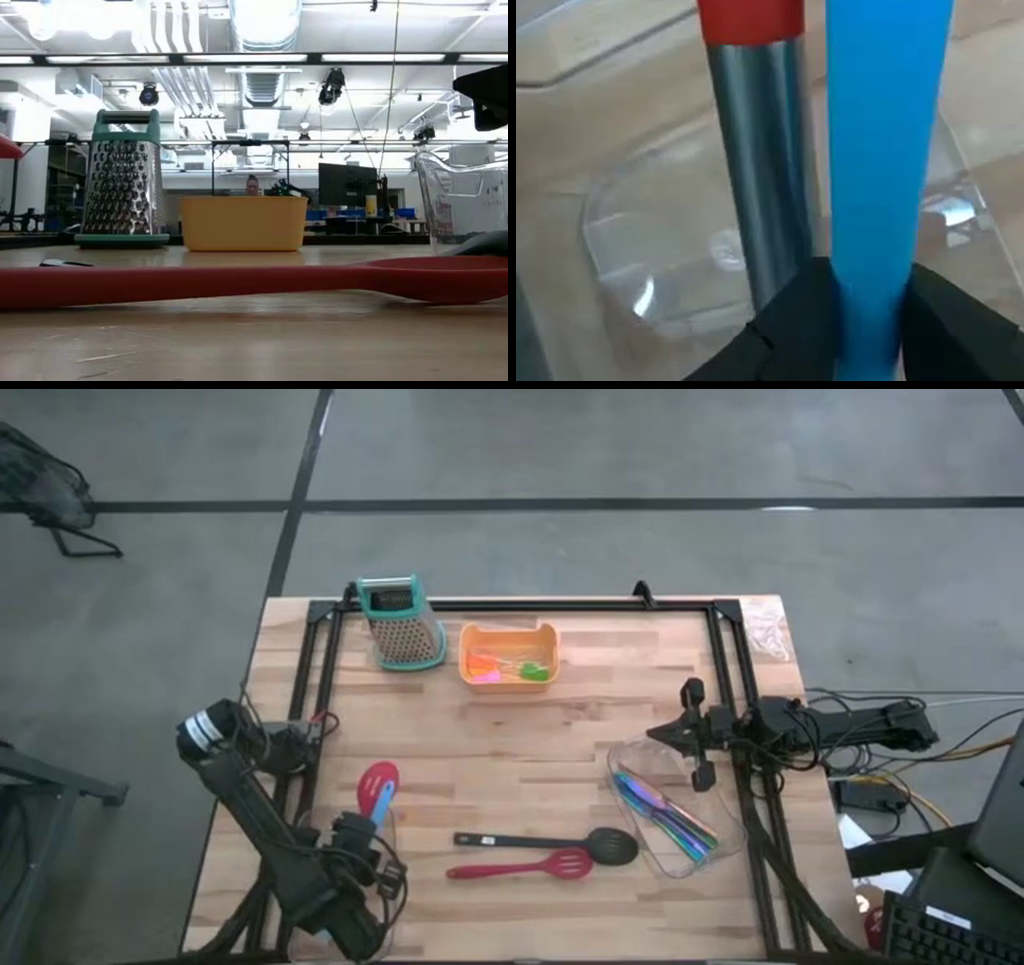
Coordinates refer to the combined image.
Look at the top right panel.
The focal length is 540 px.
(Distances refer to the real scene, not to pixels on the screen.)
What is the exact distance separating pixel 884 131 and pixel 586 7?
212mm

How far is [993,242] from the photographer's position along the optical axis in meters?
0.214

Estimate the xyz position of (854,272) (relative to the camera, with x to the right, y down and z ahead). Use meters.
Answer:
(0.014, 0.013, 0.085)

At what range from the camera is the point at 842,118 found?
0.071 metres

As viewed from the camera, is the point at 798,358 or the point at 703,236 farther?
the point at 703,236

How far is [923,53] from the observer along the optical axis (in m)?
0.065

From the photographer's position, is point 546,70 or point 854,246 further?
point 546,70

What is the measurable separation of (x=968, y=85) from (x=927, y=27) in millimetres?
165

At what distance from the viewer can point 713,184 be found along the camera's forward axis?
23.7 centimetres

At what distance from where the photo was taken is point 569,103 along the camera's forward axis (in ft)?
0.820

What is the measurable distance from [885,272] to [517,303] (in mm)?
222

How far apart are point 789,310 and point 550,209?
0.661 feet

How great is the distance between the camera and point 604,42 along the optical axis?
0.802ft

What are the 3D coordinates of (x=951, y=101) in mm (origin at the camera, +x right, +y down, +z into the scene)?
(75, -37, 215)

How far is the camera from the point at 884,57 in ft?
0.215

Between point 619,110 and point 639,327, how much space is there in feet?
0.323

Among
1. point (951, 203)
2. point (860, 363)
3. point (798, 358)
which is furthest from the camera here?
point (951, 203)

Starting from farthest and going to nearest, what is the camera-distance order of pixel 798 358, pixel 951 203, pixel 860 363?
pixel 951 203 > pixel 860 363 > pixel 798 358

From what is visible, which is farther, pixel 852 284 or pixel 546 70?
pixel 546 70

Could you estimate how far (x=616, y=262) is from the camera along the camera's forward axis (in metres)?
0.249

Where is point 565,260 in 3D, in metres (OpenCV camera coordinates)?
(-0.093, 0.032, 0.253)

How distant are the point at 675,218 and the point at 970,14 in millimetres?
152

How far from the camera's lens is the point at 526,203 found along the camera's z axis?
25.5 centimetres
